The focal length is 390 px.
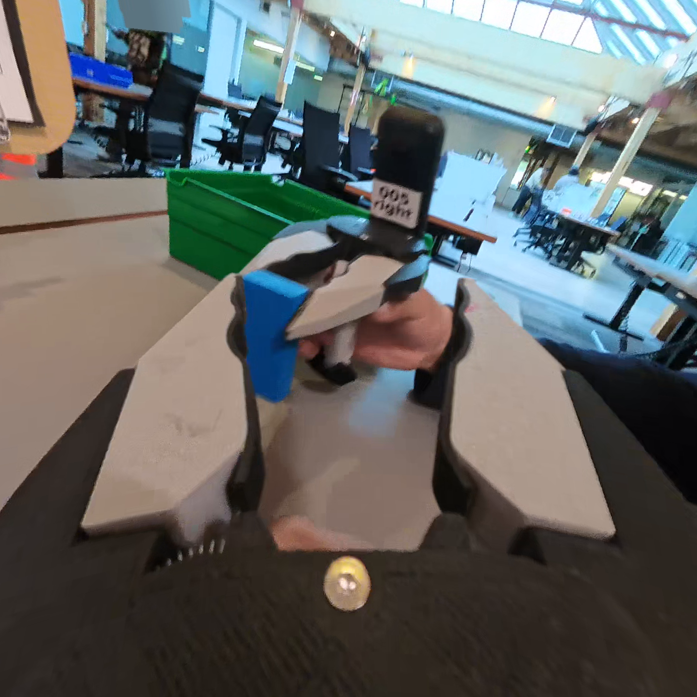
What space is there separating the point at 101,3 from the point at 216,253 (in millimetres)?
6357

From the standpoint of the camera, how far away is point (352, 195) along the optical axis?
2.314 m

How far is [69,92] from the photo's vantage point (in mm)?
321

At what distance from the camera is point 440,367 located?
0.340 m

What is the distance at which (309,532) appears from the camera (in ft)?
0.715

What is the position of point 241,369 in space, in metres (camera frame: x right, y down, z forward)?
(-0.025, 0.004, 0.094)

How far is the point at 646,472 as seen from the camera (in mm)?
70

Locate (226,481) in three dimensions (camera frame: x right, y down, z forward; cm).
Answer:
(-2.1, 2.2, 7.0)

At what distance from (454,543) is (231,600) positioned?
0.102 feet

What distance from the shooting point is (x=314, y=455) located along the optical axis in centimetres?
27.7

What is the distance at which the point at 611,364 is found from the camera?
0.350 m

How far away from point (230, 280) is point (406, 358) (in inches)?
8.65

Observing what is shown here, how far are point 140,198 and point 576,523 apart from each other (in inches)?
28.74

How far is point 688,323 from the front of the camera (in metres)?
2.648

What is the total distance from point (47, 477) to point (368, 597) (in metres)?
0.057

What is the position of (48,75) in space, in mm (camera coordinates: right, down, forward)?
(-248, -227, 303)

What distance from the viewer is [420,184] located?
262 mm

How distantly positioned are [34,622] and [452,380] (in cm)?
8.0
